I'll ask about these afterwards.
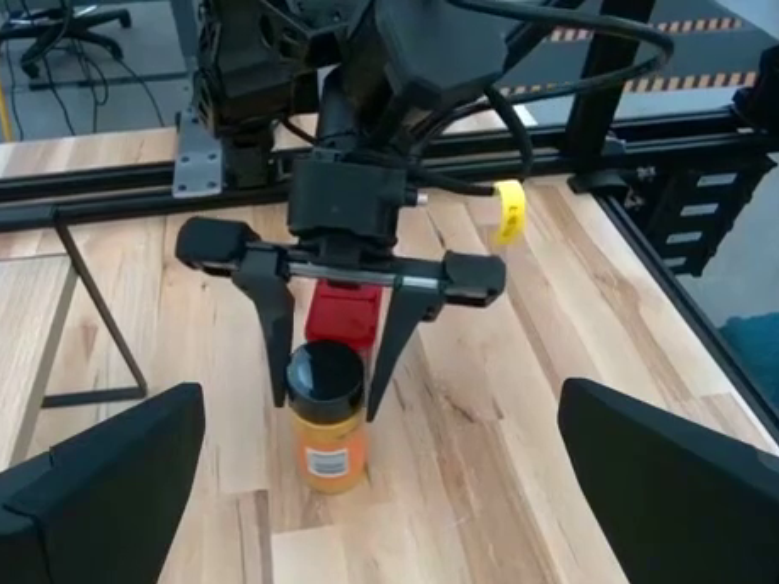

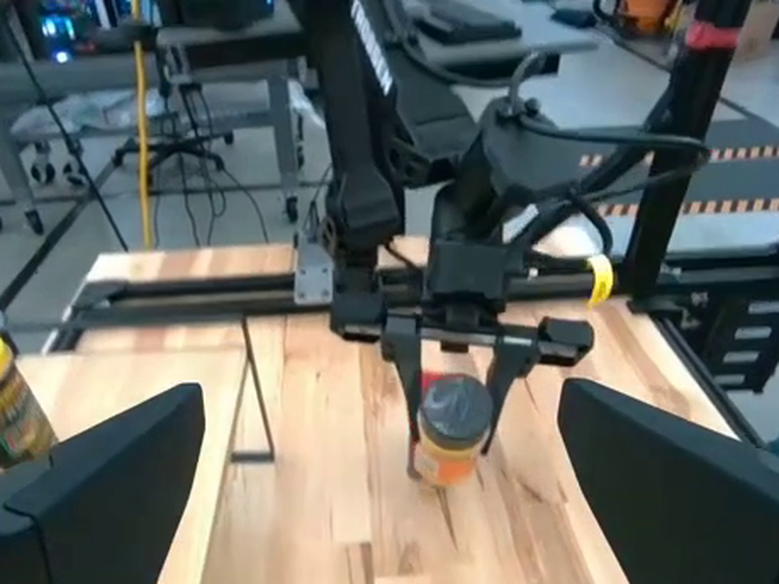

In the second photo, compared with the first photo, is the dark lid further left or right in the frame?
Right.
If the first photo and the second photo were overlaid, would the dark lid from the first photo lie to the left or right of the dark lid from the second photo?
Left.
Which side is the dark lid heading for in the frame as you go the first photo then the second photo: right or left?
Right.
